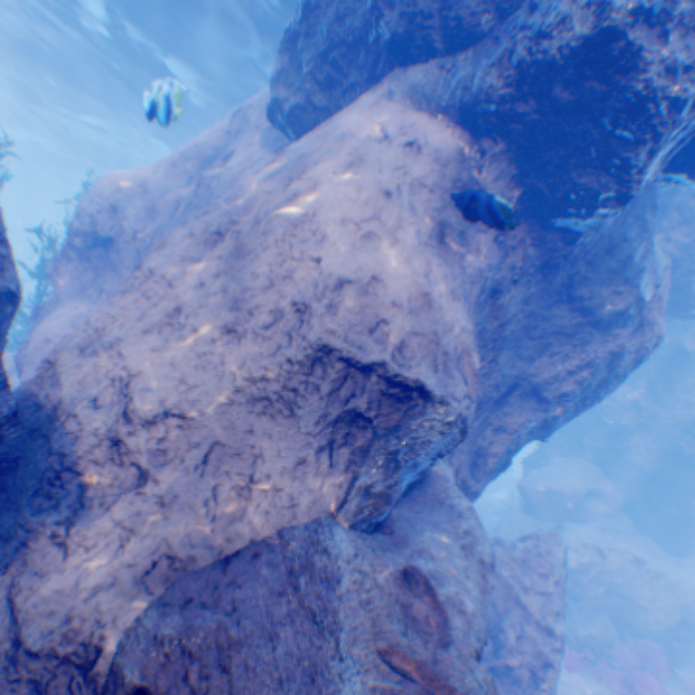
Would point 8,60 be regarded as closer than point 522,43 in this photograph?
No

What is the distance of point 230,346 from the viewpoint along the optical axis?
5833mm

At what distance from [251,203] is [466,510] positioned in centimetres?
432

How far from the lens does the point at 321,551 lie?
185 inches

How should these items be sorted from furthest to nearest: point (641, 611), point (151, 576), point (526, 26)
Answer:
point (641, 611), point (526, 26), point (151, 576)

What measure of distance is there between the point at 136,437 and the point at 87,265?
797cm

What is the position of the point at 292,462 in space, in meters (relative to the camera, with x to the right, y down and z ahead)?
(-0.50, 1.05, 5.41)

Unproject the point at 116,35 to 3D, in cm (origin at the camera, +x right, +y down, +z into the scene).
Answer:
(-724, -950, 2044)

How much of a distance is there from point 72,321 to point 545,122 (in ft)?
26.9

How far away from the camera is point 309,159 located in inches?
293

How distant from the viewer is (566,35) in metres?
6.83

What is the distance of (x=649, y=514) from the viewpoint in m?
22.1

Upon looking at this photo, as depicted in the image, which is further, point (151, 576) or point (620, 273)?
point (620, 273)

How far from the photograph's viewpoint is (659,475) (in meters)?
21.3

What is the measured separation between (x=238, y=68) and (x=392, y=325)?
16.1 m

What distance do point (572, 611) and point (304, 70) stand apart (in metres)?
16.5

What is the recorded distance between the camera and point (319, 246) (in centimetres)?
637

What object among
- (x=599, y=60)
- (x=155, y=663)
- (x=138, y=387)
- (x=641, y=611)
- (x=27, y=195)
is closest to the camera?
(x=155, y=663)

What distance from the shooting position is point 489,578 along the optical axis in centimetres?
671

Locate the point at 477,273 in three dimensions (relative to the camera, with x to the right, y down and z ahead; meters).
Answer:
(1.53, -0.82, 7.59)

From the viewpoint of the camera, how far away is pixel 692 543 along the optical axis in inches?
847

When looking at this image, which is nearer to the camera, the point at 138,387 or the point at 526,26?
the point at 138,387

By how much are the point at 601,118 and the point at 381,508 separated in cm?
482
